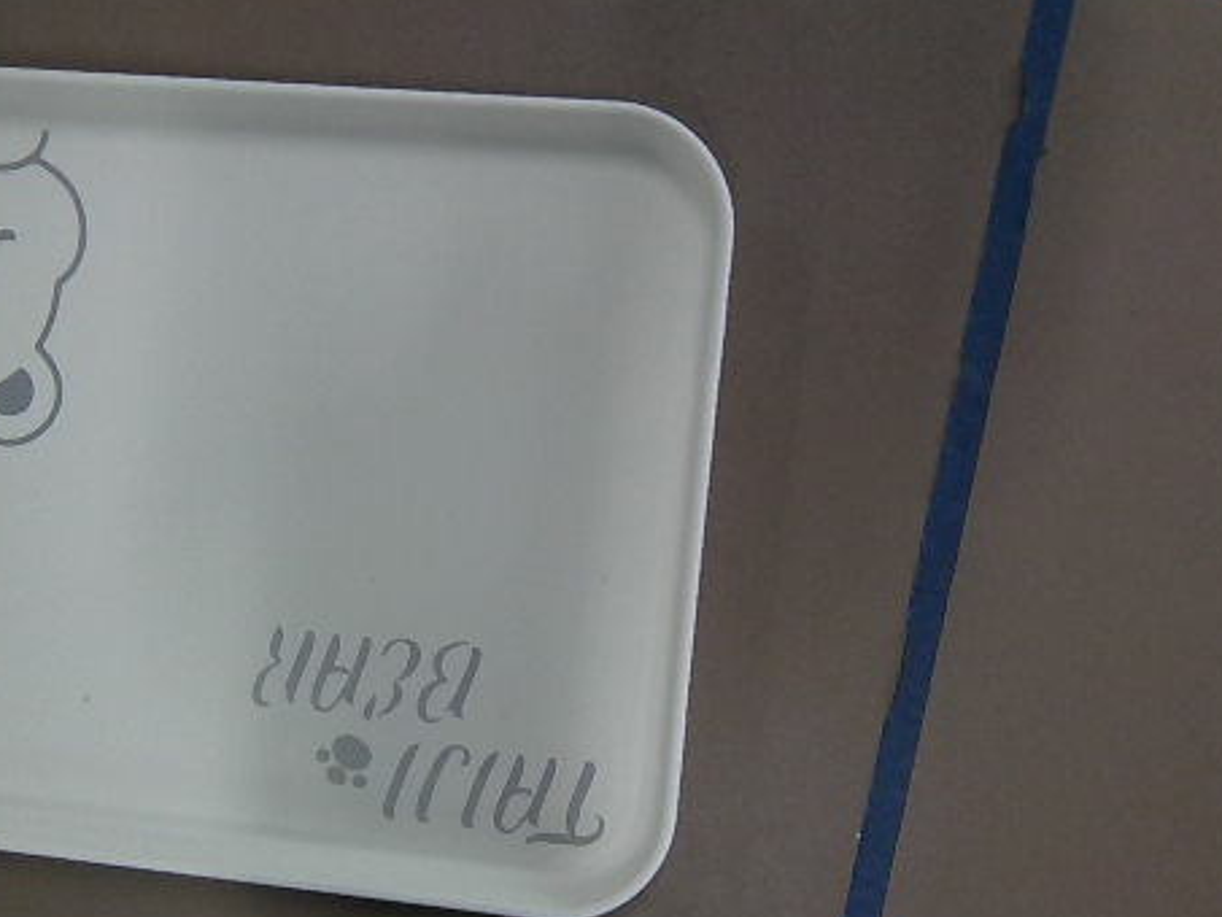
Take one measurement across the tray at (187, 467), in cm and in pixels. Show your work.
Real span: about 22.5 cm
Edge pixels: (159, 870), (202, 81)
Span in the image = sqrt((202 - 159)^2 + (870 - 81)^2) = 790 px
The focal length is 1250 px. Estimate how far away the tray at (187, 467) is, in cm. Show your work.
Distance from the camera = focal length * real span / span in the image = 1250 * 22.5 / 790 = 35.6 cm
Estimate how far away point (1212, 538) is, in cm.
33.1
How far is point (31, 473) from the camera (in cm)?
36.4
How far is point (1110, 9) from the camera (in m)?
0.322
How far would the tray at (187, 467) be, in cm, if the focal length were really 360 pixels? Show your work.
Distance from the camera = focal length * real span / span in the image = 360 * 22.5 / 790 = 10.3 cm
